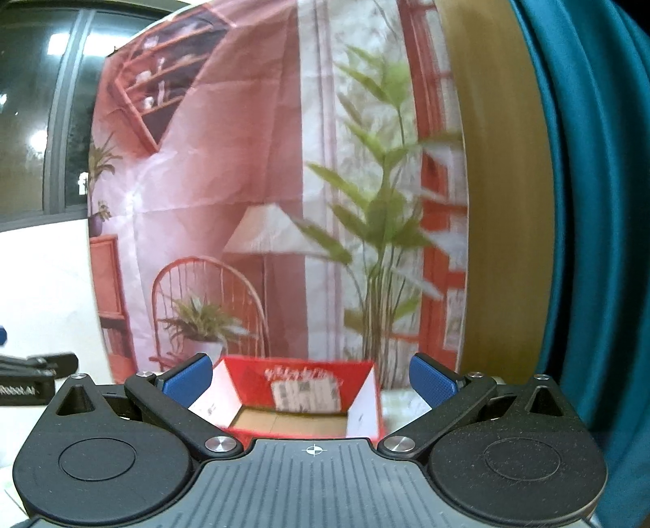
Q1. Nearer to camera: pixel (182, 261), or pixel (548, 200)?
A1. pixel (548, 200)

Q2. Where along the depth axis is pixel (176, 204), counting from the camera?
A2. 80 cm

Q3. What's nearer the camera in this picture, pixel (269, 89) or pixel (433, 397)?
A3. pixel (433, 397)

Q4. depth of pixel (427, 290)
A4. 68 cm

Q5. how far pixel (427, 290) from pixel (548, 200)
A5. 42 cm

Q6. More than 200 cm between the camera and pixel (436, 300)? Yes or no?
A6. no

